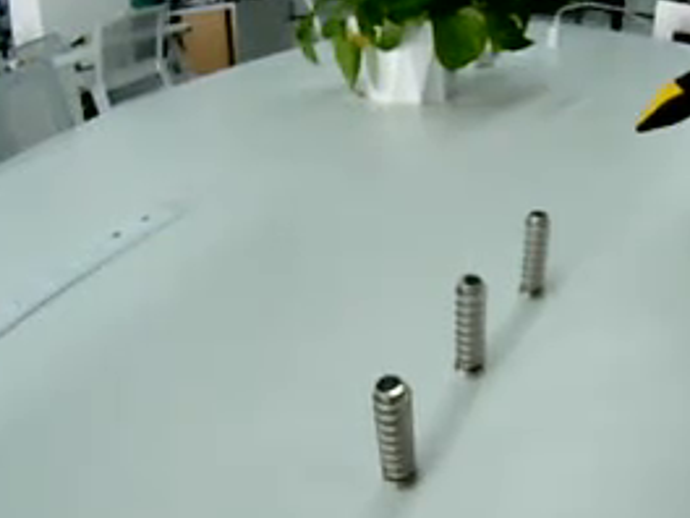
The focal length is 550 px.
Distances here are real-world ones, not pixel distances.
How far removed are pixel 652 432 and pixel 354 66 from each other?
25.54 inches

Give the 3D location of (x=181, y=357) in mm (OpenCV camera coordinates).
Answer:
(-104, 57, 333)

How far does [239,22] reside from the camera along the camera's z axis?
454.5cm

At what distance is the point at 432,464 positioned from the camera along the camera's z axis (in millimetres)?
241

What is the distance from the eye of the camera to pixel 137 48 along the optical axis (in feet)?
9.242

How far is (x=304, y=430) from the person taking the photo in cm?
27.1

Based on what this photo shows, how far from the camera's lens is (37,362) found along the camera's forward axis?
348 millimetres

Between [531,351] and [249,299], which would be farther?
[249,299]

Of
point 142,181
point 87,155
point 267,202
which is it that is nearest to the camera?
point 267,202

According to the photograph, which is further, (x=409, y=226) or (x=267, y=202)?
(x=267, y=202)

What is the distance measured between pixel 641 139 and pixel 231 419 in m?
0.583

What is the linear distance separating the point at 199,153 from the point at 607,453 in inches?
22.99

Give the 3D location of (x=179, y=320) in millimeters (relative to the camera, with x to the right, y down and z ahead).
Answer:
(-115, 38, 368)

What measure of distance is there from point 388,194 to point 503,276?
16.4 centimetres

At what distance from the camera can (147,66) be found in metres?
2.839

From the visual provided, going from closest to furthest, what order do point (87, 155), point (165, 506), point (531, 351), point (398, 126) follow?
point (165, 506) → point (531, 351) → point (398, 126) → point (87, 155)

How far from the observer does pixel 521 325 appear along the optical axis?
32.0cm

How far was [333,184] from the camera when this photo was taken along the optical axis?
1.754ft

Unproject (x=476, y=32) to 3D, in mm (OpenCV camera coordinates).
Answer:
(153, -293, 658)

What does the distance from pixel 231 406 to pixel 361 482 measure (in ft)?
0.296

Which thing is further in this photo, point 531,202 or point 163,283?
point 531,202

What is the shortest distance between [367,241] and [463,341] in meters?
0.164

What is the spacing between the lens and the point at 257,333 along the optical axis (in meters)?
0.345
